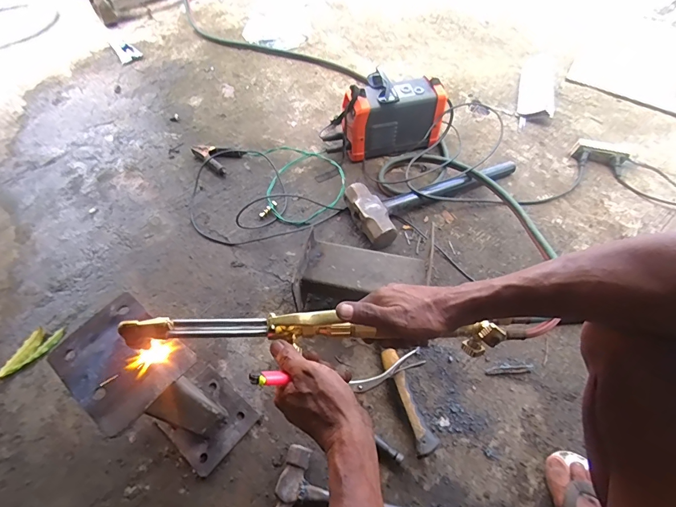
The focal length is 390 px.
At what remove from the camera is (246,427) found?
664 millimetres

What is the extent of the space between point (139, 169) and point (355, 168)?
22.47 inches

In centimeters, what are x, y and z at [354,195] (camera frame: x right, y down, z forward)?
(3.8, -13.0, 87.5)

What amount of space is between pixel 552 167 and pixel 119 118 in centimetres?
121.0

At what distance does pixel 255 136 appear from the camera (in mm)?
1087

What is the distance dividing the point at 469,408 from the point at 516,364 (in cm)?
11.9

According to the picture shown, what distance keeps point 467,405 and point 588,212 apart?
549mm

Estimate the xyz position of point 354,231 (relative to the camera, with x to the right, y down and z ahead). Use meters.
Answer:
(0.038, -0.050, 0.890)

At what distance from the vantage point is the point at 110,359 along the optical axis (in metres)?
0.503

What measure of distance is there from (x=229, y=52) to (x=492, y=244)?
3.515 ft

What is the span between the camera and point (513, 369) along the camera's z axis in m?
0.687

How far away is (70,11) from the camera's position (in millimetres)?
1497

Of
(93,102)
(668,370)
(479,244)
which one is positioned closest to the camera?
(668,370)

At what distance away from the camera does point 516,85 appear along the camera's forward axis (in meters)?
1.239

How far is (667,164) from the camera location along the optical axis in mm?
1002

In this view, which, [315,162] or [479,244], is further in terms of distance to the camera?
[315,162]

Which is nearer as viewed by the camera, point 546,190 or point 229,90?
point 546,190

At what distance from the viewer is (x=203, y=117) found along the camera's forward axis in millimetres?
1135

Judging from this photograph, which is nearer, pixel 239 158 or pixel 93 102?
pixel 239 158

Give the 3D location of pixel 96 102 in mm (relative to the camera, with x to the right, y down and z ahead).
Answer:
(-740, -463, 1195)

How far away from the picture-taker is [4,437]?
67.1 cm

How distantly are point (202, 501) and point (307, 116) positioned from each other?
951mm

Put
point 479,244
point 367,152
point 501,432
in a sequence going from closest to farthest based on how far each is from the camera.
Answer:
1. point 501,432
2. point 479,244
3. point 367,152
